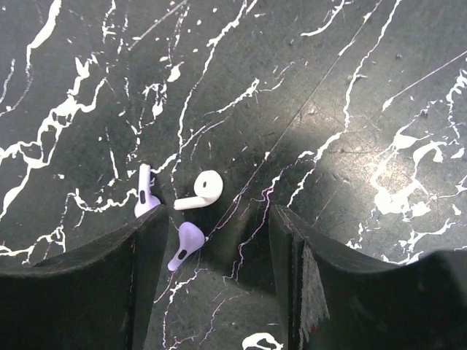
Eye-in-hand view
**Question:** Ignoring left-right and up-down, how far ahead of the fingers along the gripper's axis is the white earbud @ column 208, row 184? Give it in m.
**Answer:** 0.016 m

